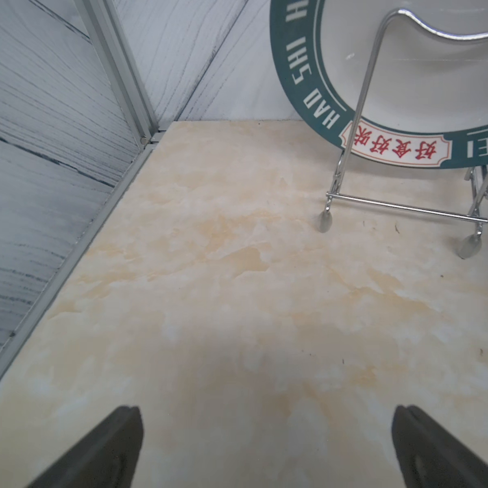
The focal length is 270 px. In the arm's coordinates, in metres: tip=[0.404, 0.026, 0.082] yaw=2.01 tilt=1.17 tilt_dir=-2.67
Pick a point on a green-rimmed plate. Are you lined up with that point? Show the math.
Green-rimmed plate: at (296, 77)
Spot straight below the gripper: (268, 447)
Error right in the image ≈ 0.028 m
Error up in the image ≈ 0.179 m
Image right, in the arm's axes = (cos(yaw), sin(yaw)) = (cos(2.01), sin(2.01)) = (-0.425, 0.905)
Image up, in the arm's axes = (-sin(yaw), cos(yaw)) = (-0.905, -0.425)
Move = error right · image right + error up · image up = 0.028 · (-0.425, 0.905) + 0.179 · (-0.905, -0.425) = (-0.174, -0.051) m
Goal = tip + move = (0.404, 0.026) + (-0.174, -0.051) = (0.230, -0.025) m
Length of the move = √((-0.174)² + (-0.051)²) = 0.181 m
Lined up (within 0.02 m)? 0.181 ≥ 0.02, so no
